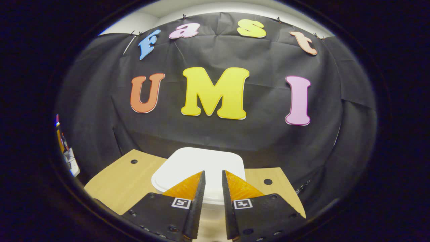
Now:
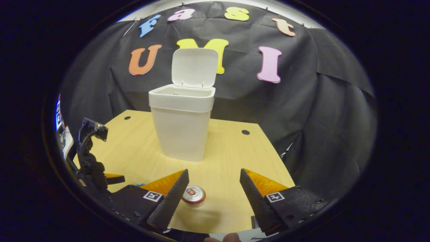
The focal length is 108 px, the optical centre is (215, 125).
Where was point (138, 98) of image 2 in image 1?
[145, 141]
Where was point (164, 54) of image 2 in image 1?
[169, 88]
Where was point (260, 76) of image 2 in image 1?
[289, 120]
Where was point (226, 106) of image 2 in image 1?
[248, 158]
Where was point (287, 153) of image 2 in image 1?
[304, 185]
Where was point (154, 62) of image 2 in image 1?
[158, 97]
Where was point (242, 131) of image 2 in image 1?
[264, 181]
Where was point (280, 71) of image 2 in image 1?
[309, 109]
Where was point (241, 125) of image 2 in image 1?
[262, 173]
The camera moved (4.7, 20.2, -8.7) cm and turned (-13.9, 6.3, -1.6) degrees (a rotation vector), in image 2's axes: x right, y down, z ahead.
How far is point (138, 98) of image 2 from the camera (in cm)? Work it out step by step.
Match in image 1: (145, 141)
Lens distortion: too large to triangulate
Depth ≈ 67.0 cm
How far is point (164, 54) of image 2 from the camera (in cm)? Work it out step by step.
Match in image 1: (169, 88)
Lens distortion: too large to triangulate
Depth ≈ 52.3 cm
